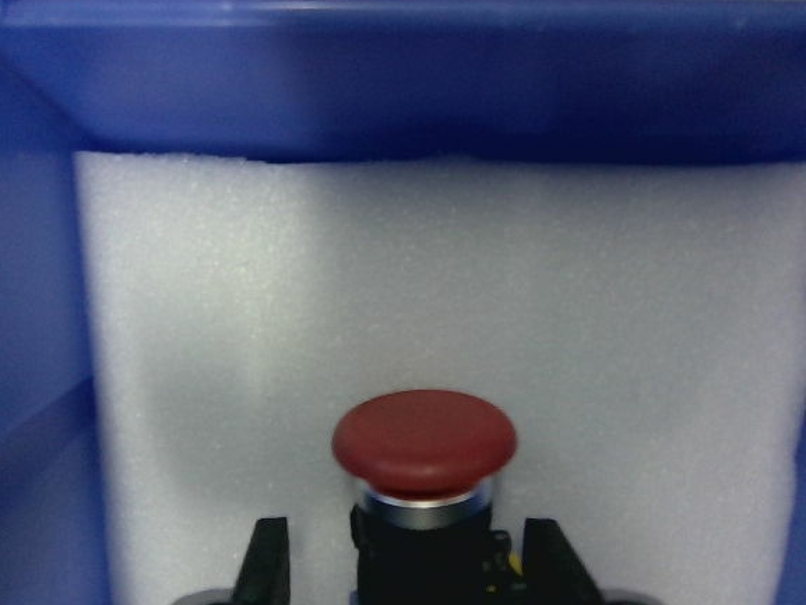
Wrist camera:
object width the red button	1.5 inches
